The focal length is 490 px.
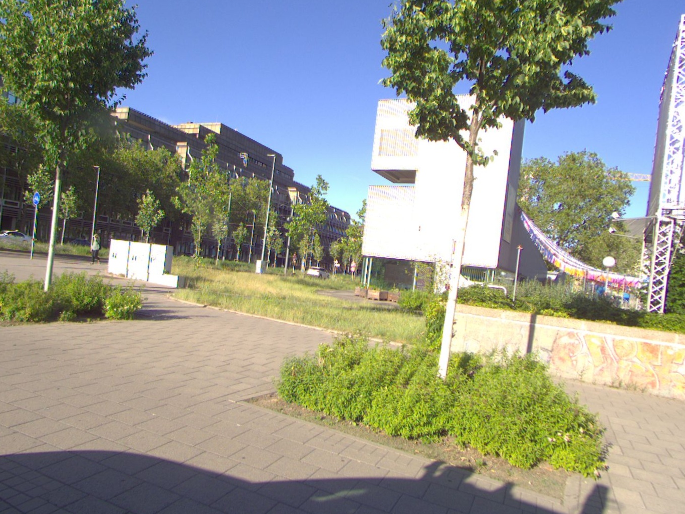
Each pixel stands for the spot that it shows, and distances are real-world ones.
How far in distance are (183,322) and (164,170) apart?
76012 millimetres

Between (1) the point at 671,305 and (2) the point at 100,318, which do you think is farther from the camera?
(1) the point at 671,305

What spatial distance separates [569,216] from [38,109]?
254 ft

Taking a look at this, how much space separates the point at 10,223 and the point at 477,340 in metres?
74.3

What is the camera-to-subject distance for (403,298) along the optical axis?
80.6 ft

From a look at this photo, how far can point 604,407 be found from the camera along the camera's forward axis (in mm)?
6335

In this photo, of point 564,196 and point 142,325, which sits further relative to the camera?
point 564,196

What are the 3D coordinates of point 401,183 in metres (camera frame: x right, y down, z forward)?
(4.64, -5.61, 39.86)

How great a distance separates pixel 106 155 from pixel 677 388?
10121mm

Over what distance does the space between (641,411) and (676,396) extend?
1.60 meters

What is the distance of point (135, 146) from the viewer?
70065 millimetres

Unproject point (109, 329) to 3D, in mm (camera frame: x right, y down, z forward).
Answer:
(-3607, 1085, 7450)

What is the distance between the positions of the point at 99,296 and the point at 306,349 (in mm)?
3898

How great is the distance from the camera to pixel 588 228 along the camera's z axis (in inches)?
3082

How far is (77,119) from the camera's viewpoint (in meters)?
8.82

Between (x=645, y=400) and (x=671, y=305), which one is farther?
(x=671, y=305)

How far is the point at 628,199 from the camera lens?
7357 centimetres

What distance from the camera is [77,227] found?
74.0 metres

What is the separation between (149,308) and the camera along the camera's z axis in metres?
10.3

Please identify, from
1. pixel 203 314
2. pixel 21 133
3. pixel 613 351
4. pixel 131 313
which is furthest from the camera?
pixel 21 133

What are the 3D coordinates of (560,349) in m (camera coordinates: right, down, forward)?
(3.55, 1.46, 8.25)

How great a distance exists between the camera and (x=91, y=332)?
7.08 metres

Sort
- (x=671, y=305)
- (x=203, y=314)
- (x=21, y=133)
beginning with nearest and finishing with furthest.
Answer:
1. (x=203, y=314)
2. (x=671, y=305)
3. (x=21, y=133)
